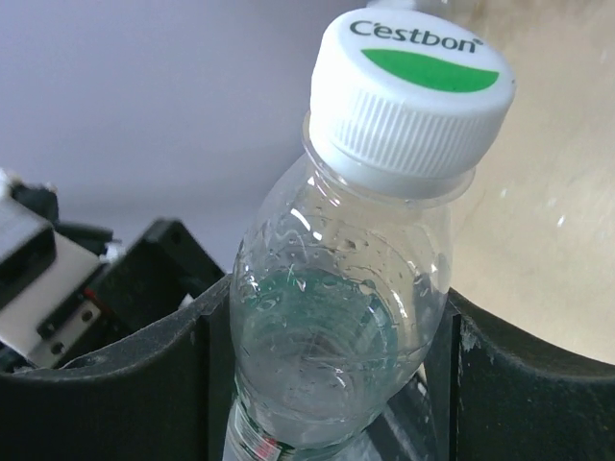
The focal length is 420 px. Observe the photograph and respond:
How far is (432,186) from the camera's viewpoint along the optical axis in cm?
9.5

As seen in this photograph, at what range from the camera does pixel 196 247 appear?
0.259 m

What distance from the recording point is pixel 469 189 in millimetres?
467

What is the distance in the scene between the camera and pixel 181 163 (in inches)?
28.79

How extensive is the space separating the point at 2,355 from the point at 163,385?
0.199 meters

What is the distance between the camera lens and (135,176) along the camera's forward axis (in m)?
0.712

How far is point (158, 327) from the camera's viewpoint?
97mm

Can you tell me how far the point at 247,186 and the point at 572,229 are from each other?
57.6 centimetres

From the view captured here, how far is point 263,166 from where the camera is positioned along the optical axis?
31.31 inches

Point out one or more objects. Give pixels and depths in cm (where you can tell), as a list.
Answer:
- white cap [410,96]: 8.2 cm
- clear bottle [343,279]

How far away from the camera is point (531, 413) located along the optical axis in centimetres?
5.9

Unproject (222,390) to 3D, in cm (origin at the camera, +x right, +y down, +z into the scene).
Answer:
(-2.3, 4.4, 11.5)

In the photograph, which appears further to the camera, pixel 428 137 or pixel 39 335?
pixel 39 335

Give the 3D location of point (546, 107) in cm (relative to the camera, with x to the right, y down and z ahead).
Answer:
(24.2, -12.5, 40.4)

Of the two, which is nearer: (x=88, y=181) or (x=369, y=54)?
(x=369, y=54)

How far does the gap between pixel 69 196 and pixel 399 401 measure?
59.1cm

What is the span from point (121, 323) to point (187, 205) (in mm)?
569

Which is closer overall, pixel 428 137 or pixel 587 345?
pixel 428 137
